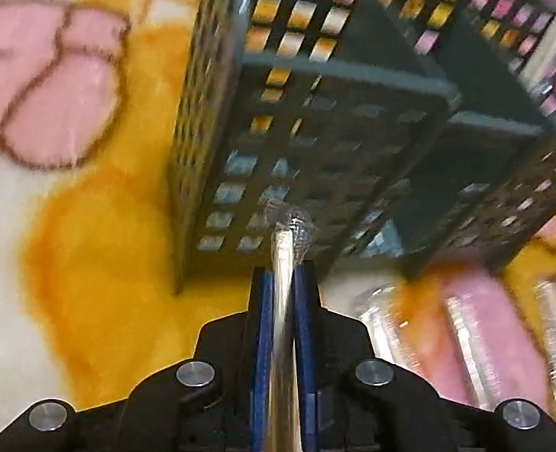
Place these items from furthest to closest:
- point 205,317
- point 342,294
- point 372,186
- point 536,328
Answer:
point 536,328
point 342,294
point 205,317
point 372,186

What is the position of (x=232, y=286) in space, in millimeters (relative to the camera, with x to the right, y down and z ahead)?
(-18, 24, 187)

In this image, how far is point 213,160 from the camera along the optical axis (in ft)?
0.409

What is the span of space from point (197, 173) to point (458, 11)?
131mm

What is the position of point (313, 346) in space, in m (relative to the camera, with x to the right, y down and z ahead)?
(0.007, 0.024, 0.090)

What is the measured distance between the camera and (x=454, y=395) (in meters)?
0.190

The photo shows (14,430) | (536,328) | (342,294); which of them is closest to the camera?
(14,430)

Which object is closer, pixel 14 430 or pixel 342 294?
pixel 14 430

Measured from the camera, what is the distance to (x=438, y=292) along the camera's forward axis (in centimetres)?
21.9

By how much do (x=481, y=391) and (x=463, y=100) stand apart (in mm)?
130

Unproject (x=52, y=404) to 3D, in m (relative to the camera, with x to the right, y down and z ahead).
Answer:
(-0.039, 0.032, 0.072)

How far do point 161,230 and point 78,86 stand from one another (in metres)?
0.093

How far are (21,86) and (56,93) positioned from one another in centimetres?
2.0

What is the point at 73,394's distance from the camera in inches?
5.68

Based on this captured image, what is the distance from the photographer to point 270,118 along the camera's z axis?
0.116 m

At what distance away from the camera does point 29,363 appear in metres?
0.144

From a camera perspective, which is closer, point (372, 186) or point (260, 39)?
point (372, 186)

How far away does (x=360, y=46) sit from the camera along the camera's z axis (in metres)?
0.164

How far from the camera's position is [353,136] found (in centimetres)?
12.8

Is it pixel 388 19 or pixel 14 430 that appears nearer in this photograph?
pixel 14 430

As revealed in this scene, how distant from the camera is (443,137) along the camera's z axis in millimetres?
134

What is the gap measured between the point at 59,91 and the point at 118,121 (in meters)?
0.037

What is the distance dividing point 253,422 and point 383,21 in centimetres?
13.4
